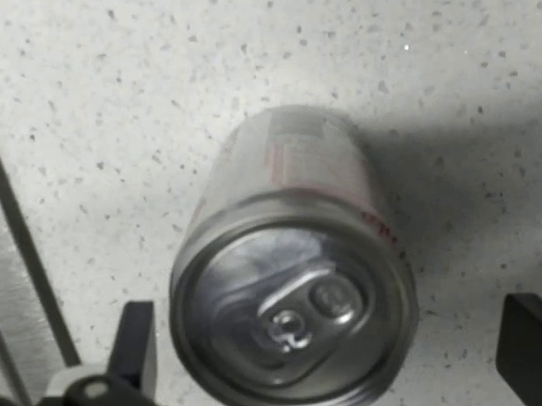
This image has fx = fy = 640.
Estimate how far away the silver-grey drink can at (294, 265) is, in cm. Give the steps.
True size ~ 5.1 cm
Endpoints: (169, 303), (395, 235)
Size in pixels = sqrt((395 - 169)**2 + (303 - 235)**2) = 236 px
Distance = focal length * true size / size in pixels = 640 * 5.1 / 236 = 13.8 cm
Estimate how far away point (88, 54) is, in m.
0.225
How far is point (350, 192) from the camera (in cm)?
14.3
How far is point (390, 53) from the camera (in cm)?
21.4
